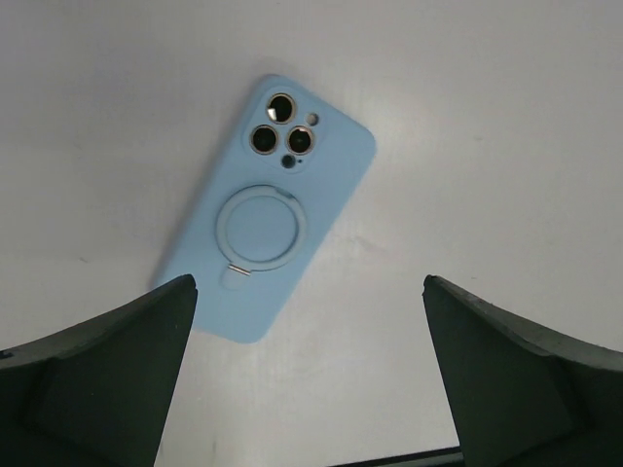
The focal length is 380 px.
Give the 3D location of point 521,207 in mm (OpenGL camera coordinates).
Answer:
(154, 24, -281)

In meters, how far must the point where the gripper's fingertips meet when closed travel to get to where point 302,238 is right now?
0.103

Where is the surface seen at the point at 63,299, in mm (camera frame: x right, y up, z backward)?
(-154, -37, -233)

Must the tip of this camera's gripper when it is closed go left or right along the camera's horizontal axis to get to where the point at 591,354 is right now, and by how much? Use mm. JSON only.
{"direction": "right", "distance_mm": 56}

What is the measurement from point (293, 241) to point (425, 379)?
0.604 ft

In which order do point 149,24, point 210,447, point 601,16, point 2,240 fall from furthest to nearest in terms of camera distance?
point 210,447 > point 601,16 > point 2,240 > point 149,24

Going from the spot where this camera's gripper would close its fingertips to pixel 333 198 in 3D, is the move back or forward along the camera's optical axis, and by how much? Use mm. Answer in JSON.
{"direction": "forward", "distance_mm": 96}

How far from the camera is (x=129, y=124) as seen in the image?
0.203 metres

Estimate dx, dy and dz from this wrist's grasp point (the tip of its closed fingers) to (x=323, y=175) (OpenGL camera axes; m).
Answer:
(0.008, 0.057, -0.088)

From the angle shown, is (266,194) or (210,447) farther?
(210,447)

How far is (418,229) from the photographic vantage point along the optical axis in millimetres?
268

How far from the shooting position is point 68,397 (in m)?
0.073

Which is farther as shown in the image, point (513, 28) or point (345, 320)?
point (345, 320)

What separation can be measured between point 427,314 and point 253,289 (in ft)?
0.464

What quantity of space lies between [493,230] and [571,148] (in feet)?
0.257

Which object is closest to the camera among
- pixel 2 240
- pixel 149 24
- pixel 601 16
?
pixel 149 24

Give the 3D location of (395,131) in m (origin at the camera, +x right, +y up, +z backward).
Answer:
(0.051, 0.067, -0.237)

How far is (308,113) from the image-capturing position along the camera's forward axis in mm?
221

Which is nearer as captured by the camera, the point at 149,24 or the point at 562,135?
the point at 149,24

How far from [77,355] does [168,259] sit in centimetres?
16.8

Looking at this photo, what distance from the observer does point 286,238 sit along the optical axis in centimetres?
25.0

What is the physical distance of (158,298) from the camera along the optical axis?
11.7 cm

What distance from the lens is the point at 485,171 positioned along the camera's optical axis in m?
0.262

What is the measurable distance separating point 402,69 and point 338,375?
228 millimetres

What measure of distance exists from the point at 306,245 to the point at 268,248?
2.5 centimetres

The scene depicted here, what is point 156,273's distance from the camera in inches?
9.44

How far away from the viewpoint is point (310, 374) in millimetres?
301
